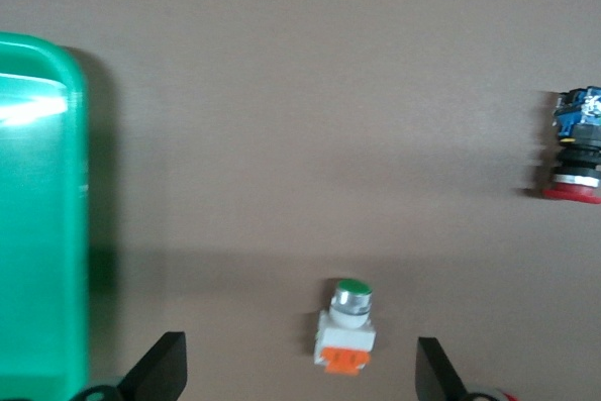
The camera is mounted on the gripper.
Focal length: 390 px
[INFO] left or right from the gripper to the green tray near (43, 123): Left.
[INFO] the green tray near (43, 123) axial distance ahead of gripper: 0.096 meters.
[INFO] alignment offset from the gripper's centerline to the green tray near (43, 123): 0.173 meters to the left, then 0.111 meters up.
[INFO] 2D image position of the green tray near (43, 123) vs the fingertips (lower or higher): Higher.
